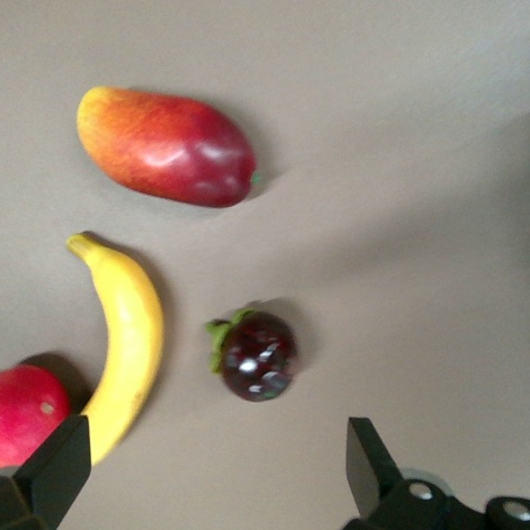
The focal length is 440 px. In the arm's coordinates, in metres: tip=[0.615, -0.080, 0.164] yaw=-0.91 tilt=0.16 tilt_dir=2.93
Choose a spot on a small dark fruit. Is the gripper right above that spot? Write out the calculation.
Small dark fruit: pixel (253, 346)
Spot straight below the gripper: (254, 331)
Gap right in the picture ≈ 0.000 m
Gap up in the picture ≈ -0.009 m
Picture right, in the arm's axes = (cos(yaw), sin(yaw)) = (cos(-0.91), sin(-0.91)) = (0.614, -0.790)
Picture up, in the arm's axes = (-sin(yaw), cos(yaw)) = (0.790, 0.614)
Move = gap right × picture right + gap up × picture up = 0.000 × (0.614, -0.790) + (-0.009) × (0.790, 0.614) = (-0.007, -0.006) m
Goal = tip + move = (0.615, -0.080) + (-0.007, -0.006) = (0.608, -0.086) m
Length of the move = √((-0.007)² + (-0.006)²) = 0.009 m
Lined up (within 0.02 m)? 0.009 < 0.02, so yes
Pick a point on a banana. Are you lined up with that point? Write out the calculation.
Banana: pixel (125, 289)
Spot straight below the gripper: (254, 331)
Gap right in the picture ≈ -0.093 m
Gap up in the picture ≈ 0.024 m
Picture right, in the arm's axes = (cos(yaw), sin(yaw)) = (cos(-0.91), sin(-0.91)) = (0.614, -0.790)
Picture up, in the arm's axes = (-sin(yaw), cos(yaw)) = (0.790, 0.614)
Move = gap right × picture right + gap up × picture up = -0.093 × (0.614, -0.790) + 0.024 × (0.790, 0.614) = (-0.038, 0.088) m
Goal = tip + move = (0.615, -0.080) + (-0.038, 0.088) = (0.577, 0.008) m
Length of the move = √((-0.038)² + 0.088²) = 0.096 m
Lined up (within 0.02 m)? 0.096 ≥ 0.02, so no
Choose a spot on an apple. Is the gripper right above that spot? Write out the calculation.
Apple: pixel (18, 405)
Spot straight below the gripper: (254, 331)
Gap right in the picture ≈ -0.170 m
Gap up in the picture ≈ -0.058 m
Picture right, in the arm's axes = (cos(yaw), sin(yaw)) = (cos(-0.91), sin(-0.91)) = (0.614, -0.790)
Picture up, in the arm's axes = (-sin(yaw), cos(yaw)) = (0.790, 0.614)
Move = gap right × picture right + gap up × picture up = -0.170 × (0.614, -0.790) + (-0.058) × (0.790, 0.614) = (-0.150, 0.099) m
Goal = tip + move = (0.615, -0.080) + (-0.150, 0.099) = (0.465, 0.019) m
Length of the move = √((-0.150)² + 0.099²) = 0.180 m
Lined up (within 0.02 m)? 0.180 ≥ 0.02, so no
